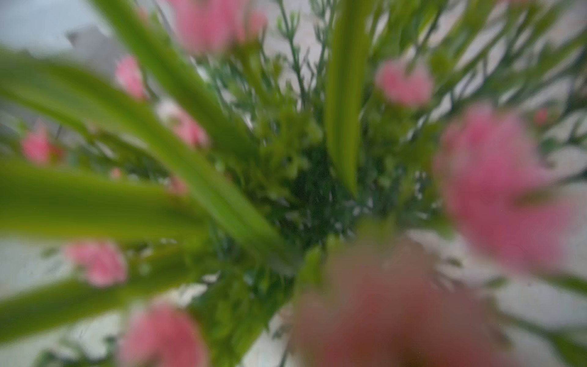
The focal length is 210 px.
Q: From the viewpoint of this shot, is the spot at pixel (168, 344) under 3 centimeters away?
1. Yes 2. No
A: 2
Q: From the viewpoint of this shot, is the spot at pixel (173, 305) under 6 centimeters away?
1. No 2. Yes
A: 2
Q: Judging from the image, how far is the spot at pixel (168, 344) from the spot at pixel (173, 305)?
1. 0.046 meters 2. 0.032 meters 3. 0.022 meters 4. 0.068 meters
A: 3
